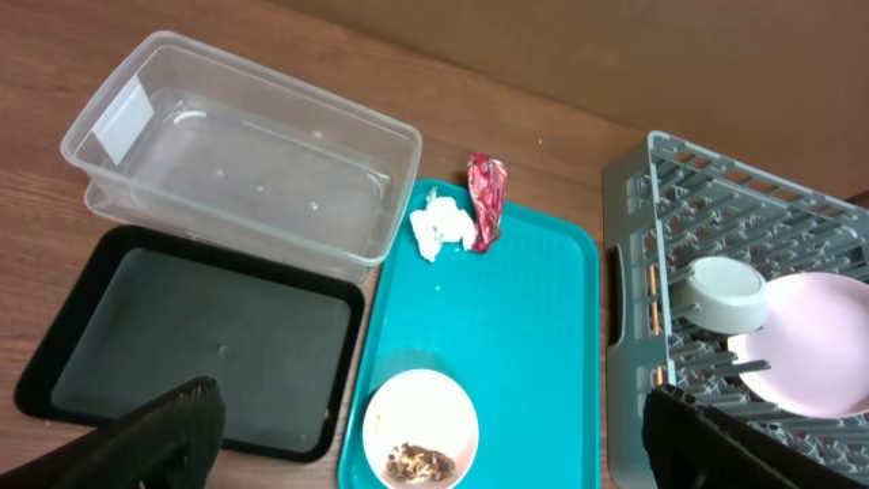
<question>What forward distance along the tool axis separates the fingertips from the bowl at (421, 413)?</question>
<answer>11.0 inches</answer>
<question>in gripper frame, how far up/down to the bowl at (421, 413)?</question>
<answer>down: 12.0 inches</answer>
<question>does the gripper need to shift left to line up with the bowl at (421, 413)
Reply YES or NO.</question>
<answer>YES</answer>
